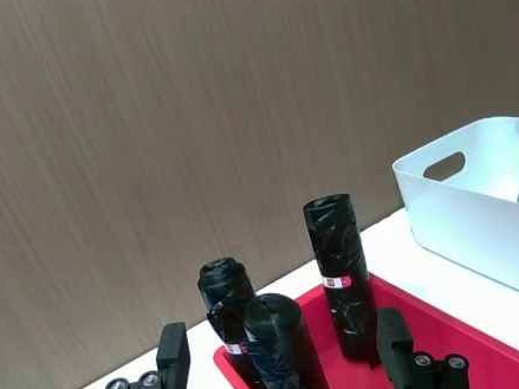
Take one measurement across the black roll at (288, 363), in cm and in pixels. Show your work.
True size ≈ 4.0 cm
Endpoints: (260, 374), (315, 354)
Size in the image = √((315 − 260)² + (374 − 354)²) = 59 px
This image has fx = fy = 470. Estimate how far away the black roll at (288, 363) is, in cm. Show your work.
Distance from the camera = focal length × true size / size in the image = 470 × 4.0 / 59 = 31.9 cm
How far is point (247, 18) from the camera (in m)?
0.568
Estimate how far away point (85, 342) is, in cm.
55.3
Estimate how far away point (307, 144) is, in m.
0.639
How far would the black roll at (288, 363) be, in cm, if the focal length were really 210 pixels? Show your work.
Distance from the camera = focal length × true size / size in the image = 210 × 4.0 / 59 = 14.2 cm
